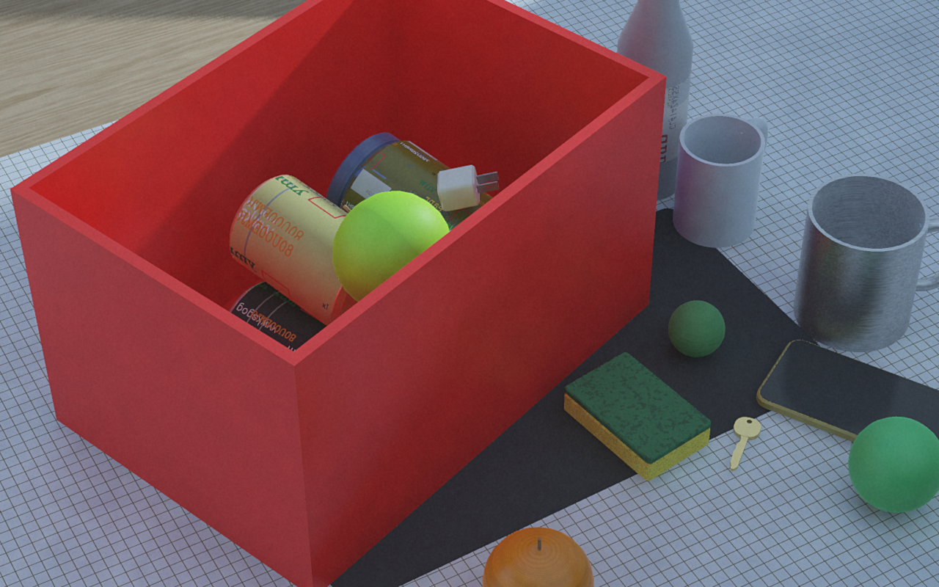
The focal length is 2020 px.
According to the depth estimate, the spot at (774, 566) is 1.38m from the camera.
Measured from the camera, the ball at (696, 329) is 1.51m away.
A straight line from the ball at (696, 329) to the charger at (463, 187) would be 0.21m long.
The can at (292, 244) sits 1.42m from the camera.
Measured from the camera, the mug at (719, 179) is 1.58m away.
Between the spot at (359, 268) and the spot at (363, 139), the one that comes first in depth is the spot at (359, 268).
